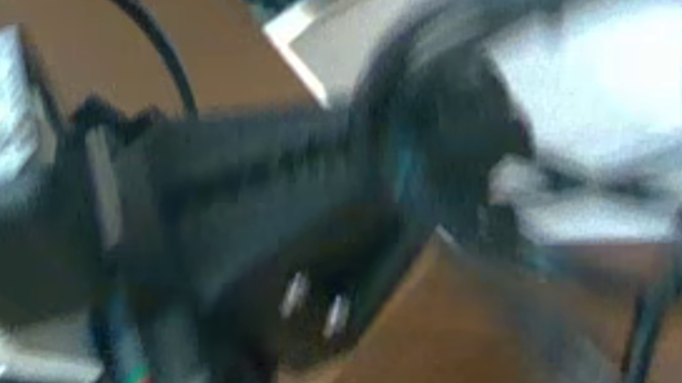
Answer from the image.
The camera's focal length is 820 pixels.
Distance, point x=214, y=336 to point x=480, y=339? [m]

Straight line: 0.806 m.

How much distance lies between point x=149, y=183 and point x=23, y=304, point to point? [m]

Somewhere around 0.053 m.

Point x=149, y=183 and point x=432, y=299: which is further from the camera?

Point x=432, y=299 is more distant.

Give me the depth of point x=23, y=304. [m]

0.133 m.

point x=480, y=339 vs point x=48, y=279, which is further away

point x=480, y=339

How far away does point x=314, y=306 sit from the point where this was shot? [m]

That's 0.180 m.

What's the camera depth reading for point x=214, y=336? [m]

Somewhere near 0.165 m.

